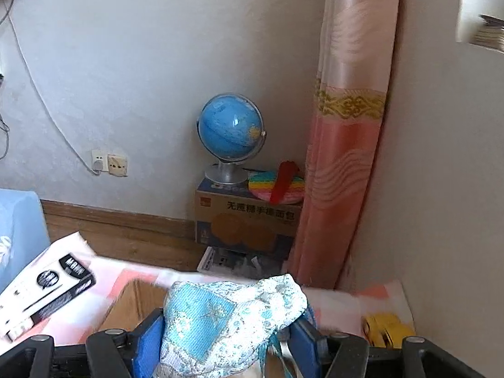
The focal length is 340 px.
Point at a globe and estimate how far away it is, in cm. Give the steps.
Pixel: (231, 130)
Endpoints: (203, 143), (265, 132)
Size in pixels = √((265 - 203)² + (143 - 132)²) = 63 px
True size ≈ 18.9 cm
Depth = focal length × true size / size in pixels = 340 × 18.9 / 63 = 102.0 cm
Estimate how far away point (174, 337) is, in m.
0.120
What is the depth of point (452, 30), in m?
0.330
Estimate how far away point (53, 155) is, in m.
1.345
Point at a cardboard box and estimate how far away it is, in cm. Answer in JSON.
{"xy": [231, 219], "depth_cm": 106.9}
